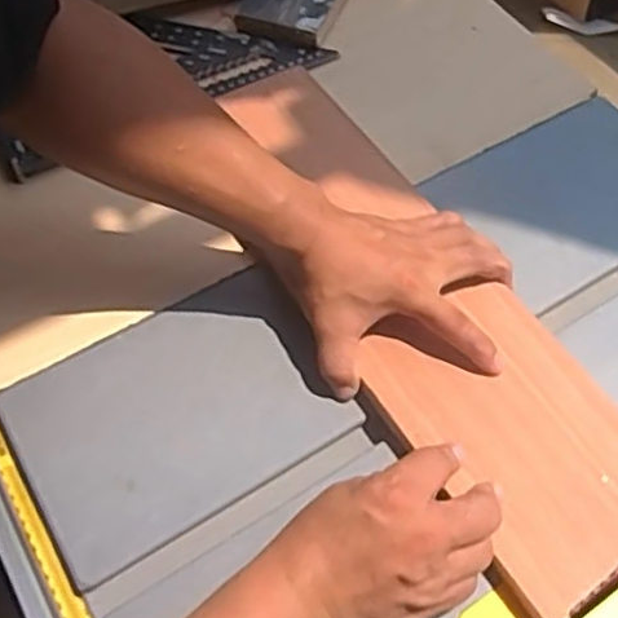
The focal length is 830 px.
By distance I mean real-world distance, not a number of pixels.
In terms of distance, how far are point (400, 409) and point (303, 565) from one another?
0.423 ft

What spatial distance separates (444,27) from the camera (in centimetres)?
80.3

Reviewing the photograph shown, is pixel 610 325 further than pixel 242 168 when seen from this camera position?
Yes

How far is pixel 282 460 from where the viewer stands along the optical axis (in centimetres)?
55.7

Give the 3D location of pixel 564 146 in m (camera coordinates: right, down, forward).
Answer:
(0.227, -0.144, 0.708)

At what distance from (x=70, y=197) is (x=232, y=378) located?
22.0cm

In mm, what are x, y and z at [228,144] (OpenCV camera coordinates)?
(-50, -106, 530)

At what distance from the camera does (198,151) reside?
517 mm

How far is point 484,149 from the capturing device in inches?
27.66

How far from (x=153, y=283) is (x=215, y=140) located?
0.160 metres

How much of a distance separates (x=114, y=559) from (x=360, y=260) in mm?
238

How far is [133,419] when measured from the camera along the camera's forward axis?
0.576 meters

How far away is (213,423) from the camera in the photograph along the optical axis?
0.573 meters

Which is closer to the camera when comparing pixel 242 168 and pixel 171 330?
pixel 242 168

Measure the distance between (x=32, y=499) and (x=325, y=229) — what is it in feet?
0.833

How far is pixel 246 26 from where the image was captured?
0.790m

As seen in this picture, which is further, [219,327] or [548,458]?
[219,327]

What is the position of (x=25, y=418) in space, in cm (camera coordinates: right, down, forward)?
(-18.5, 7.1, 57.8)

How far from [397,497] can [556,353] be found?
0.180 metres

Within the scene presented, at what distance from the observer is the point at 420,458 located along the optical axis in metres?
0.478

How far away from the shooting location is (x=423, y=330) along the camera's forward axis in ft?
1.853
